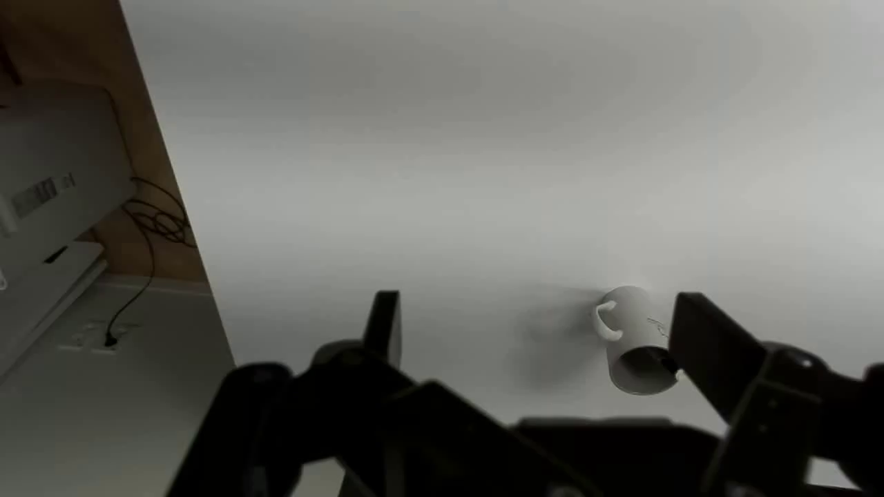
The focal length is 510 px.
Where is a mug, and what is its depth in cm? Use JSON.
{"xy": [628, 319], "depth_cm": 64.0}
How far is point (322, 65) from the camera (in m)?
0.58
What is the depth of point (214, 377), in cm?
146.7
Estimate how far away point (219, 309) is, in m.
0.82
